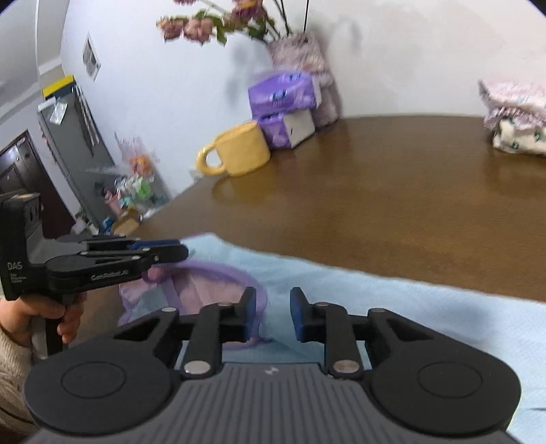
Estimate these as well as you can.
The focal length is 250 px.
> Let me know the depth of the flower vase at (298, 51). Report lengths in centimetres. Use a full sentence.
The distance between the lens and the flower vase at (298, 51) is 47.3 centimetres.
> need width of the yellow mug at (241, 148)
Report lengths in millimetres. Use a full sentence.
The estimated width of the yellow mug at (241, 148) is 146 millimetres.
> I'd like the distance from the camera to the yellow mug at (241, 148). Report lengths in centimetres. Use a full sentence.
The distance between the lens and the yellow mug at (241, 148) is 45.3 centimetres.
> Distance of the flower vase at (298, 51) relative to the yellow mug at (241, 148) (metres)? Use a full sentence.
The vector from the yellow mug at (241, 148) to the flower vase at (298, 51) has a length of 0.280 metres.
